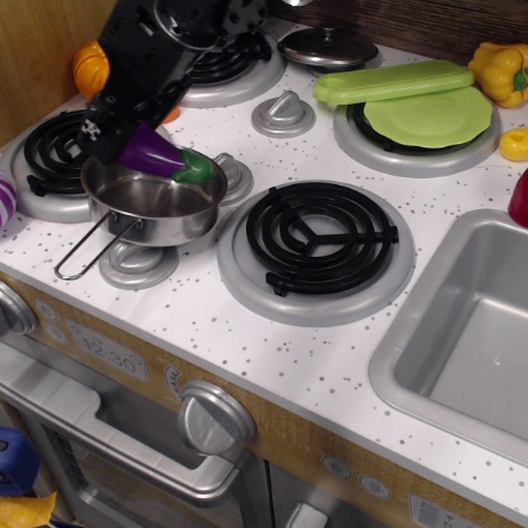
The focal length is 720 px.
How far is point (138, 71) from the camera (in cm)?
42.1
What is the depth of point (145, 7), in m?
0.39
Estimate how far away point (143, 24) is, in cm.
39.9
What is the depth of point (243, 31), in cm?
40.5
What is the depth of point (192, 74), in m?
0.47
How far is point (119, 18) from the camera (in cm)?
40.4
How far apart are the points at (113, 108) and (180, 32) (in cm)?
5.6
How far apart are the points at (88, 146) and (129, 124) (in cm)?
5.0
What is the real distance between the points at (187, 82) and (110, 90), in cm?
7.2
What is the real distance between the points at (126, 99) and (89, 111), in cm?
3.0
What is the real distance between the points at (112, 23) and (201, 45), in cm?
5.6
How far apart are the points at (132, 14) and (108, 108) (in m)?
0.05
